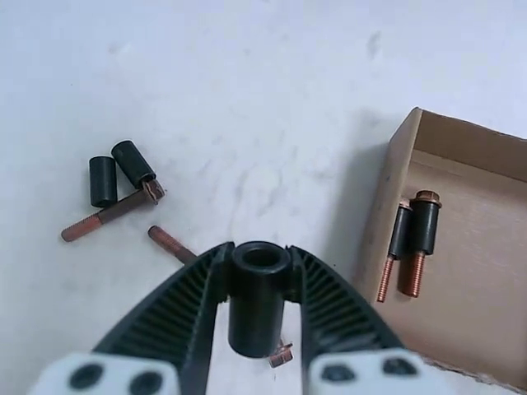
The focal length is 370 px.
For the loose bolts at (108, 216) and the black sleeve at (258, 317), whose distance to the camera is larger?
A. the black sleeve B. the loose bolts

B. the loose bolts

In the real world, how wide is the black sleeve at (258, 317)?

1.8 cm

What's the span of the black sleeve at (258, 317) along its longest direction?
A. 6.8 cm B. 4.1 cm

B. 4.1 cm

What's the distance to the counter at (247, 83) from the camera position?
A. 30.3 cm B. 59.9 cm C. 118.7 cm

A. 30.3 cm

